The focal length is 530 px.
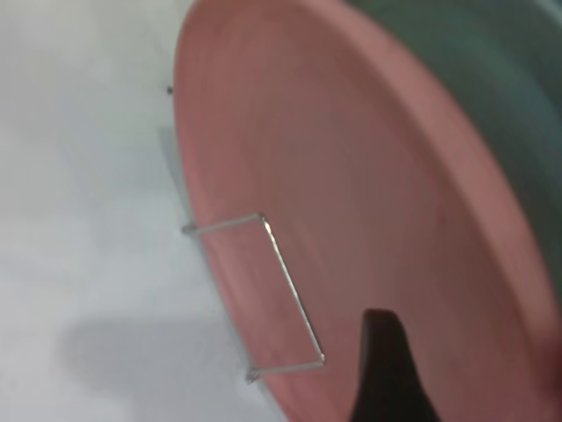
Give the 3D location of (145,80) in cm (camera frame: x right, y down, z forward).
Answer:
(-7.2, -7.5, 29.7)

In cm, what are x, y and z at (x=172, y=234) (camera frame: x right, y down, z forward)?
(-5.6, 1.0, 28.8)

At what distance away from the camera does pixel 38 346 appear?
257 millimetres

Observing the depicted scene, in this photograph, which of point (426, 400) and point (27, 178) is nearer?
point (426, 400)

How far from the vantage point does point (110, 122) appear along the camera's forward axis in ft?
0.94

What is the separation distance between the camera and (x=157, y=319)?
278 millimetres

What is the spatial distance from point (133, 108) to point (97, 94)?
20 millimetres

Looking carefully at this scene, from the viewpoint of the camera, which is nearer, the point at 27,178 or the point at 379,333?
the point at 379,333

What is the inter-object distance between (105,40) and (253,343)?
182 millimetres

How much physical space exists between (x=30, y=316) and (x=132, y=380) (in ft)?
0.19

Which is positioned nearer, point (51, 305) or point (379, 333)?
point (379, 333)

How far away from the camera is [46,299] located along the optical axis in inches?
10.30

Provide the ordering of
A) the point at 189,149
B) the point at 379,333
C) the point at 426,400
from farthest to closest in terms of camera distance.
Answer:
the point at 189,149
the point at 379,333
the point at 426,400

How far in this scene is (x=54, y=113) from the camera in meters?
0.28

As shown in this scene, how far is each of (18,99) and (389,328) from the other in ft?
0.78

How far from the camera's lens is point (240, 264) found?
0.27 m

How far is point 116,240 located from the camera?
27.8 cm

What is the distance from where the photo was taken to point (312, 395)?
10.13 inches

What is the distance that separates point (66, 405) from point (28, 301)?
0.05 meters

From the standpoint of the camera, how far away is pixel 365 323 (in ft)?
0.38

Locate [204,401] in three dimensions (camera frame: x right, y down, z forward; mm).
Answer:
(-37, 97, 279)

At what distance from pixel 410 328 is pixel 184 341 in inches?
5.38

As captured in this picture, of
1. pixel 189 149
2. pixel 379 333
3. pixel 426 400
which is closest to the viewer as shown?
pixel 426 400
